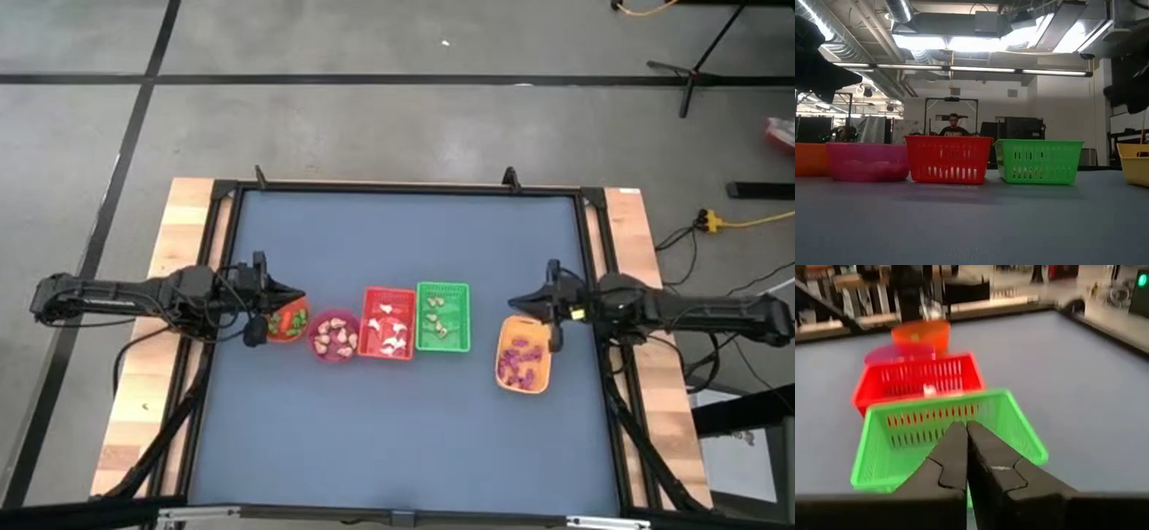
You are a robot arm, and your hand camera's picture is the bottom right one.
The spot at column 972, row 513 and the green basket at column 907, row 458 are 9 centimetres apart.
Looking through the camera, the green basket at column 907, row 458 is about 30 centimetres away.
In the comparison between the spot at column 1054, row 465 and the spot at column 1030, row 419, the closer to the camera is the spot at column 1054, row 465.
